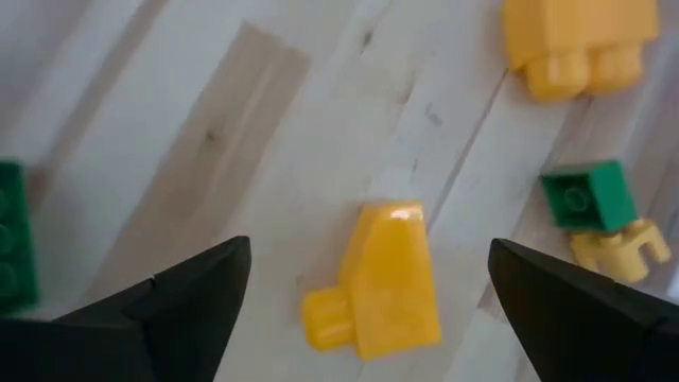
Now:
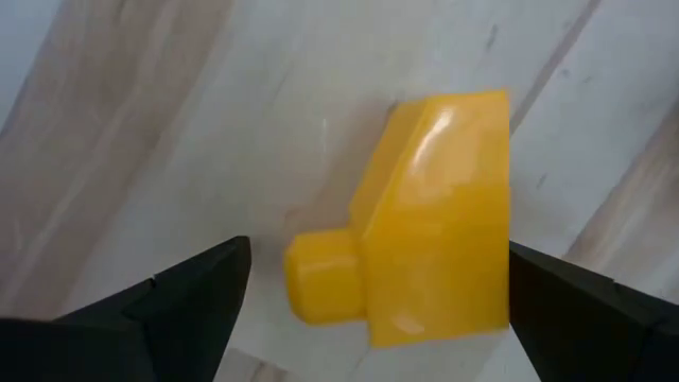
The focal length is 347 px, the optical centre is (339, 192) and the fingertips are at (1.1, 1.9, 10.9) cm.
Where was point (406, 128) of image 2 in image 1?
[370, 221]
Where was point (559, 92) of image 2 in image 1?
[461, 191]
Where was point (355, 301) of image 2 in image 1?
[348, 332]
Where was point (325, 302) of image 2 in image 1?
[328, 335]
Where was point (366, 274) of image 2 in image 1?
[353, 314]
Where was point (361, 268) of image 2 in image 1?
[349, 312]
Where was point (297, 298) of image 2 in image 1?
[311, 334]
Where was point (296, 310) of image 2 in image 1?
[310, 342]
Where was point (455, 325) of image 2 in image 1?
[412, 340]
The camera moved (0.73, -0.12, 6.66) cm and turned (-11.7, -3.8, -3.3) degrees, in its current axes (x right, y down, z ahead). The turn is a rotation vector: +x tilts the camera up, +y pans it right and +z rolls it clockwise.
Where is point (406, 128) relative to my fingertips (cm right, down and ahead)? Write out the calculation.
Same point in image 1: (370, 221)
Lens distortion: small
With the camera's turn undone = (370, 221) rotated by (11.7, 3.8, 3.3) degrees = (394, 152)
Disparity in y = 152 - 128 = 24 px
Pixels from centre = 152 - 192 = -40 px
Depth = (focal length * move down - pixels from centre * move ahead) / disparity = (347 * (-0.12) - (-40) * 6.66) / 24 = (-41.64 - (-266.4)) / 24 = 224.76 / 24 = 9.4 cm
Right of the camera = (x - centre x) * depth / focal length = (406 - 339) * 9.4 / 347 = 1.8 cm
Down from the camera = (y - centre y) * depth / focal length = (128 - 192) * 9.4 / 347 = -1.7 cm
Offset = (right, down, depth) - fingertips = (1.8, -1.7, 9.4) - (1.1, 1.9, 10.9) = (0.7, -3.6, -1.5) cm
Between the fingers? no
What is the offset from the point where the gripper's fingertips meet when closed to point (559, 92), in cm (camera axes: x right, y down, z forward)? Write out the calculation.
Same point in image 1: (461, 191)
Lens distortion: small
With the camera's turn undone = (461, 191) rotated by (11.7, 3.8, 3.3) degrees = (492, 126)
Disparity in x = 492 - 559 = -67 px
Pixels from centre = 492 - 339 = 153 px
Depth = (focal length * move right - pixels from centre * move ahead) / disparity = (347 * 0.73 - 153 * 6.66) / (-67) = (253.31 - 1018.98) / (-67) = -765.67 / (-67) = 11.4 cm
Right of the camera = (x - centre x) * depth / focal length = (559 - 339) * 11.4 / 347 = 7.2 cm
Down from the camera = (y - centre y) * depth / focal length = (92 - 192) * 11.4 / 347 = -3.3 cm
Offset = (right, down, depth) - fingertips = (7.2, -3.3, 11.4) - (1.1, 1.9, 10.9) = (6.1, -5.2, 0.5) cm
Between the fingers? no
